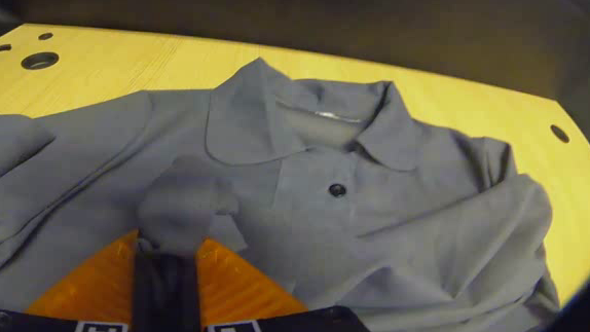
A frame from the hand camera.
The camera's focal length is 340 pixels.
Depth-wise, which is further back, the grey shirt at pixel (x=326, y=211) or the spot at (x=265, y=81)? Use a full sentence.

Of the grey shirt at pixel (x=326, y=211) and the spot at (x=265, y=81), the one sitting further away is the spot at (x=265, y=81).

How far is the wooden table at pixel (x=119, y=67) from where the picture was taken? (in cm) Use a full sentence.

Along the camera's viewing axis, the wooden table at pixel (x=119, y=67) is 34.2 cm out.

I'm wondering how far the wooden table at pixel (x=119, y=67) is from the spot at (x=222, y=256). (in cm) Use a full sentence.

Measured point to point, the spot at (x=222, y=256) and the wooden table at pixel (x=119, y=67) are 33.5 cm apart.

